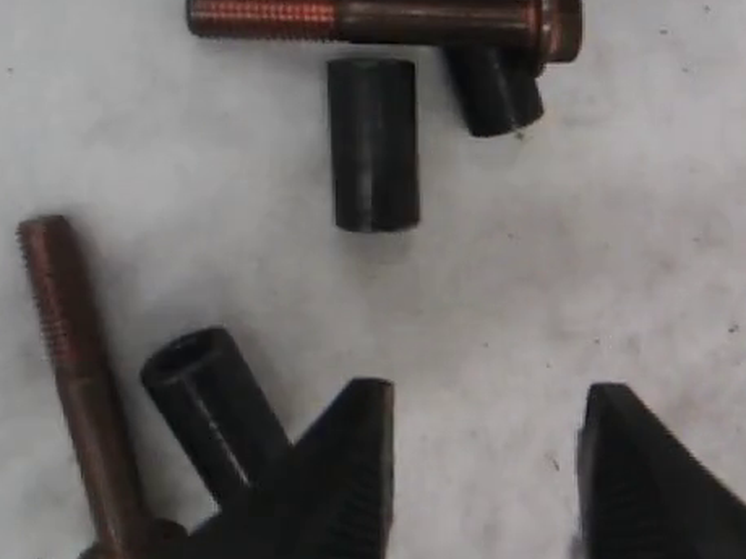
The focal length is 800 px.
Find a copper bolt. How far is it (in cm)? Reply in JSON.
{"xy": [386, 15], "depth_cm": 15.5}
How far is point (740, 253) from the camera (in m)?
0.23
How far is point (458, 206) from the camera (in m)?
0.19
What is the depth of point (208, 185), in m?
0.16
